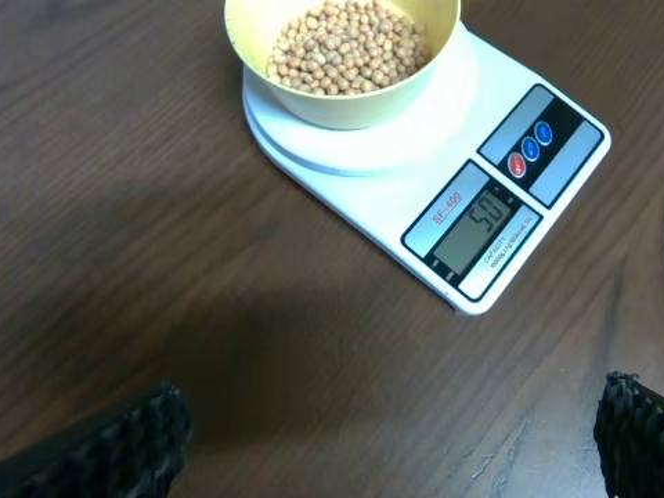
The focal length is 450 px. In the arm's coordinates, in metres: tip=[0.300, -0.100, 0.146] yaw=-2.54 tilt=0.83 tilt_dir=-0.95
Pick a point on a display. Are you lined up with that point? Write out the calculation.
Display: pixel (486, 215)
Spot straight below the gripper: (395, 420)
Error right in the image ≈ 0.050 m
Error up in the image ≈ 0.110 m
Image right, in the arm's axes = (cos(yaw), sin(yaw)) = (cos(-2.54), sin(-2.54)) = (-0.824, -0.566)
Image up, in the arm's axes = (-sin(yaw), cos(yaw)) = (0.566, -0.824)
Move = error right × image right + error up × image up = 0.050 × (-0.824, -0.566) + 0.110 × (0.566, -0.824) = (0.021, -0.119) m
Goal = tip + move = (0.300, -0.100) + (0.021, -0.119) = (0.321, -0.219) m
Distance to move = √(0.021² + (-0.119)²) = 0.121 m
Lined up (within 0.02 m)? 0.121 ≥ 0.02, so no
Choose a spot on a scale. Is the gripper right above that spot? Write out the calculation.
Scale: pixel (455, 180)
Spot straight below the gripper: (395, 420)
Error right in the image ≈ 0.033 m
Error up in the image ≈ 0.130 m
Image right, in the arm's axes = (cos(yaw), sin(yaw)) = (cos(-2.54), sin(-2.54)) = (-0.824, -0.566)
Image up, in the arm's axes = (-sin(yaw), cos(yaw)) = (0.566, -0.824)
Move = error right × image right + error up × image up = 0.033 × (-0.824, -0.566) + 0.130 × (0.566, -0.824) = (0.046, -0.126) m
Goal = tip + move = (0.300, -0.100) + (0.046, -0.126) = (0.346, -0.226) m
Distance to move = √(0.046² + (-0.126)²) = 0.134 m
Lined up (within 0.02 m)? 0.134 ≥ 0.02, so no
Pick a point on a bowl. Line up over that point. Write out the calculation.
Bowl: pixel (252, 42)
Spot straight below the gripper: (395, 420)
Error right in the image ≈ -0.078 m
Error up in the image ≈ 0.186 m
Image right, in the arm's axes = (cos(yaw), sin(yaw)) = (cos(-2.54), sin(-2.54)) = (-0.824, -0.566)
Image up, in the arm's axes = (-sin(yaw), cos(yaw)) = (0.566, -0.824)
Move = error right × image right + error up × image up = -0.078 × (-0.824, -0.566) + 0.186 × (0.566, -0.824) = (0.170, -0.109) m
Goal = tip + move = (0.300, -0.100) + (0.170, -0.109) = (0.470, -0.209) m
Distance to move = √(0.170² + (-0.109)²) = 0.202 m
Lined up before moving (within 0.02 m)? 0.202 ≥ 0.02, so no
